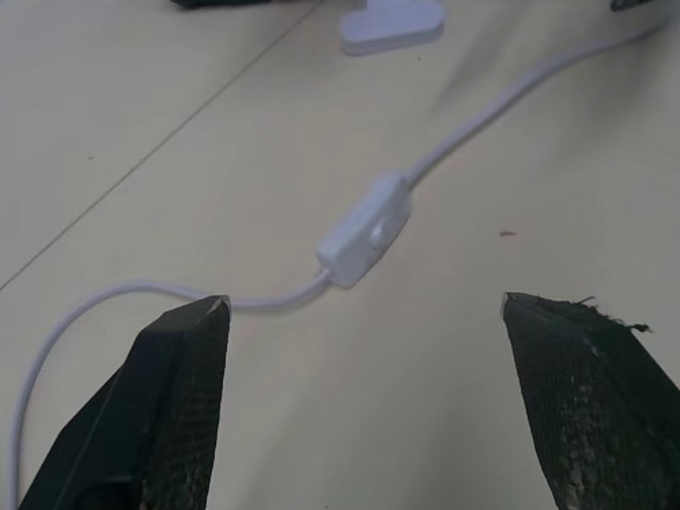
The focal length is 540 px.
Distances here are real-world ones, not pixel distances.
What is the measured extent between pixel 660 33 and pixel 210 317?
338 millimetres

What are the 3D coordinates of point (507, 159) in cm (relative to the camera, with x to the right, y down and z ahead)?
(8.5, -4.8, 27.4)

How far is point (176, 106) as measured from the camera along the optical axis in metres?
0.376

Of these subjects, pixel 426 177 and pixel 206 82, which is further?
pixel 206 82

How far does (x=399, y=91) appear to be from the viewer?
13.10 inches

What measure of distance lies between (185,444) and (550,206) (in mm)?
220

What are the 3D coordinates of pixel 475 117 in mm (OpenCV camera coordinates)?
(75, -76, 300)

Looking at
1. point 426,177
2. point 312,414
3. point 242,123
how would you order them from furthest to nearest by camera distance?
1. point 242,123
2. point 426,177
3. point 312,414

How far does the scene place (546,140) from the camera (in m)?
0.278

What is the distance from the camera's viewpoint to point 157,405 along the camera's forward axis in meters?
0.064

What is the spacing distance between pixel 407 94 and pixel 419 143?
50 millimetres

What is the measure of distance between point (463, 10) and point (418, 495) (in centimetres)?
33.3

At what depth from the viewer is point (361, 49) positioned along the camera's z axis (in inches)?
14.37

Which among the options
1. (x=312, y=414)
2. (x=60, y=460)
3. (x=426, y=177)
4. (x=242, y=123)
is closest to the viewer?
(x=60, y=460)

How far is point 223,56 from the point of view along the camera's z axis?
0.407 metres

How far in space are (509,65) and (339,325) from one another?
0.655 feet

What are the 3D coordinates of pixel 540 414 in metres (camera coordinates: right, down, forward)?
(0.033, 0.026, 0.087)

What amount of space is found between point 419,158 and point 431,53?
106 mm

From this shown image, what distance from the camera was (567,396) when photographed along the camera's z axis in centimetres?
7.8

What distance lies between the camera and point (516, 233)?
0.804ft

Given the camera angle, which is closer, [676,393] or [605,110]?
[676,393]

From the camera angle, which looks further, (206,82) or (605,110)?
(206,82)

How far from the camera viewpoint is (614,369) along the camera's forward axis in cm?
6.9
